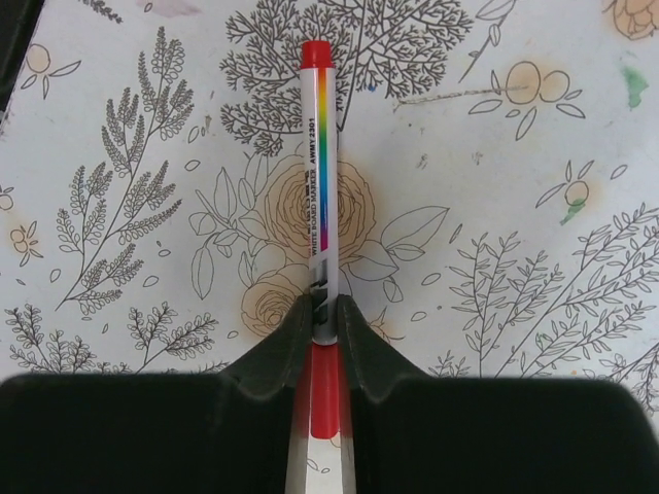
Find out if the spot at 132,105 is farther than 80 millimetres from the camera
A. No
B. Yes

B

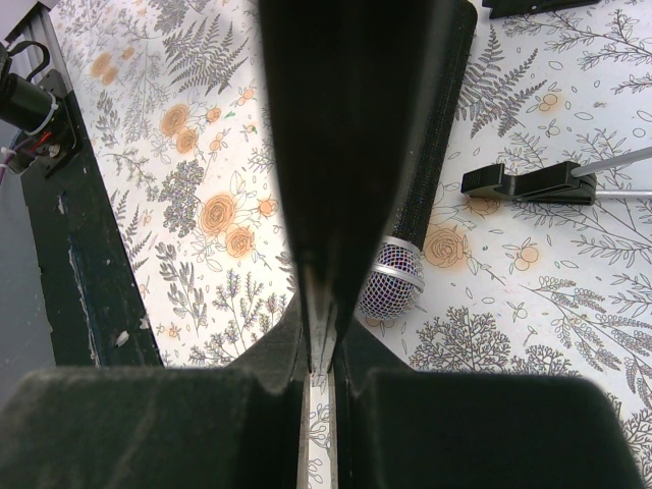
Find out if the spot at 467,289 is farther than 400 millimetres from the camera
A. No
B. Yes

A

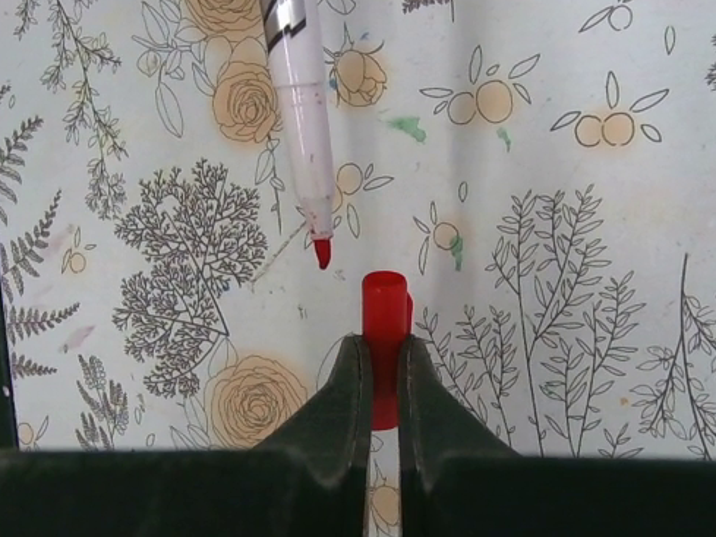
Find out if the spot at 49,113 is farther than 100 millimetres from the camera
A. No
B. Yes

B

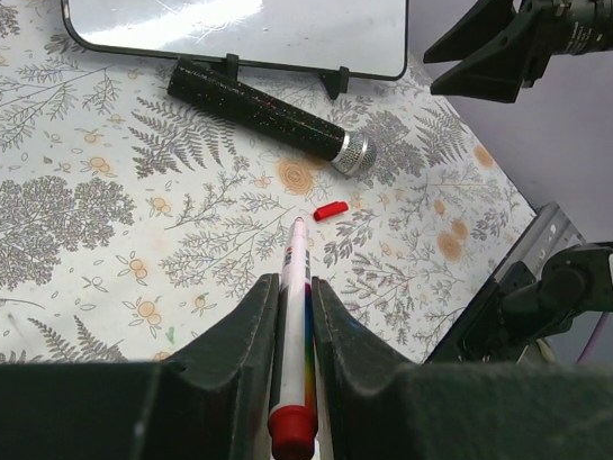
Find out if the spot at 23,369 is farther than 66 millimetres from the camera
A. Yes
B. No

B

